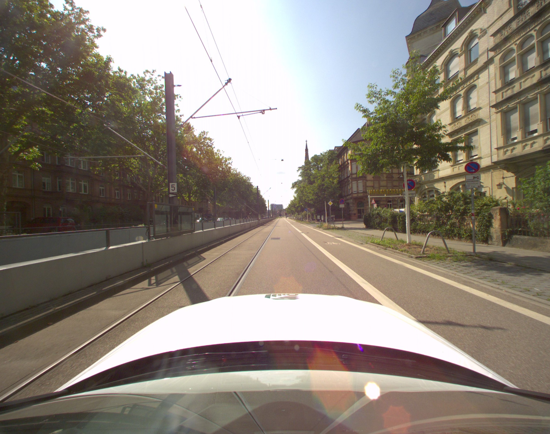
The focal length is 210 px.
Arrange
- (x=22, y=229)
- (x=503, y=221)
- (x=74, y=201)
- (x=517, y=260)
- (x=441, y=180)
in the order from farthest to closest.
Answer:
(x=74, y=201) → (x=441, y=180) → (x=22, y=229) → (x=503, y=221) → (x=517, y=260)

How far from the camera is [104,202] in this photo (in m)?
37.1

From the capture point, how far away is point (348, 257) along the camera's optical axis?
7466 mm

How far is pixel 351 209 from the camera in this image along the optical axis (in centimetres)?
4266

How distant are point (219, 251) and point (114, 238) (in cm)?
1049

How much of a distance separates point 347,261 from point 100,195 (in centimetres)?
4561

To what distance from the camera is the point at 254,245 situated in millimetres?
10787

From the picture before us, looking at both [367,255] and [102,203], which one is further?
[102,203]

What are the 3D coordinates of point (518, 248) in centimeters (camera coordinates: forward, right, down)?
(758, 883, 117)

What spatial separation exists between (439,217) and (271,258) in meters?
10.4

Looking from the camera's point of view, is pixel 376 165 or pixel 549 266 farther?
pixel 376 165

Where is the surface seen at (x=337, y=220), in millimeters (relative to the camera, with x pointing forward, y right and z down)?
(41979, 11908, 1053)

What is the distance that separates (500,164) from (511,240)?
8056 millimetres

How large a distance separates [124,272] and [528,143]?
1944cm

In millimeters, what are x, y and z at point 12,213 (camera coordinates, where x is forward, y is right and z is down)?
(9414, -12175, -109)

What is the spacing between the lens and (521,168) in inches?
487

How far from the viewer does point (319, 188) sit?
23861 mm

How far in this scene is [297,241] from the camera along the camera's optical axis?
40.3ft

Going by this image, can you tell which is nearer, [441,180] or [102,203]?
[441,180]

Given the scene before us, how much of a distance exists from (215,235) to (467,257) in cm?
1152

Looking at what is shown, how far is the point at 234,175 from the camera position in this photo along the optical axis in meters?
77.1

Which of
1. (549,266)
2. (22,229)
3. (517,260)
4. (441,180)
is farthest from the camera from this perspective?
(441,180)

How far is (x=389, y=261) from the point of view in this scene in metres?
6.74
